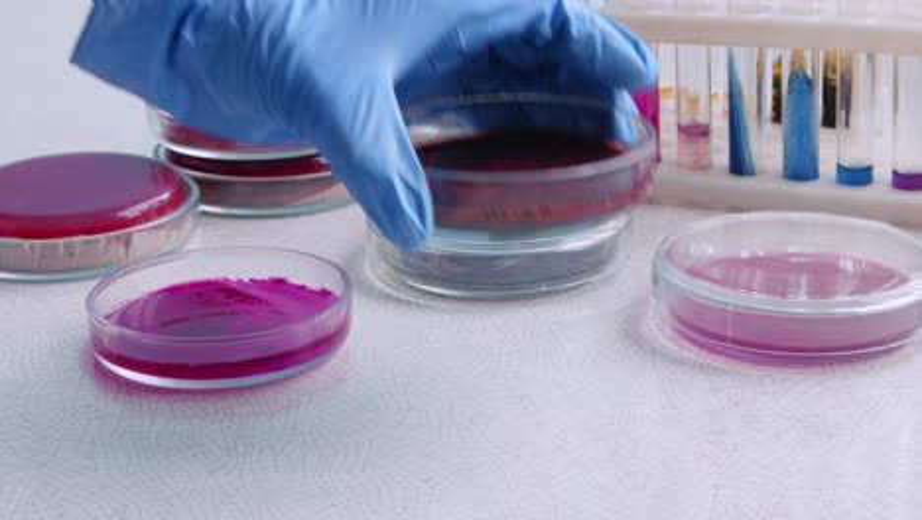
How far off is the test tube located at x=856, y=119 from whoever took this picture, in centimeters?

98.9 cm, roughly.

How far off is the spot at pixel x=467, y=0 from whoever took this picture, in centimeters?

91.4 cm, roughly.

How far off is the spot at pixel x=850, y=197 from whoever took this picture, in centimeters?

98.6 cm, roughly.

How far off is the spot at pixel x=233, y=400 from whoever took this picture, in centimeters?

83.8 cm, roughly.

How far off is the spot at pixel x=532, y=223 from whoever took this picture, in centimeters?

89.3 cm, roughly.

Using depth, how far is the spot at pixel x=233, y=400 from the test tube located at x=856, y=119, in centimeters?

Best guess: 35.1 cm.

